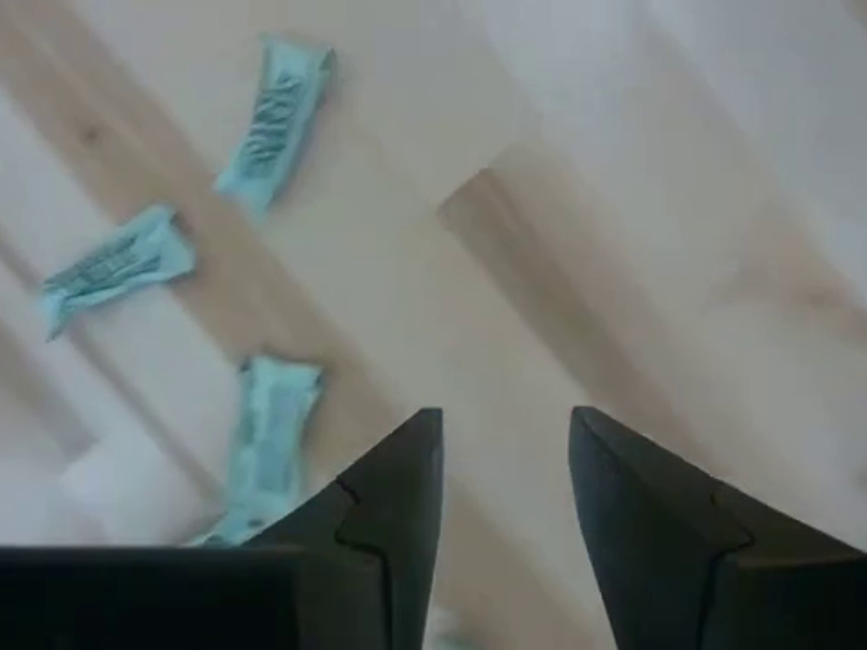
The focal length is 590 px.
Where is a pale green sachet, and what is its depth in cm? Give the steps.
Pixel: (147, 255)
Edges: (38, 303), (179, 234)
Apparent span = √((179 − 38)² + (303 − 234)²) = 157 px
True span ≈ 5.2 cm
Distance = focal length × true span / apparent span = 590 × 5.2 / 157 = 19.5 cm
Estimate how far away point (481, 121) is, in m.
0.185
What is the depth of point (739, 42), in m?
0.173
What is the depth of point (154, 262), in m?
0.198
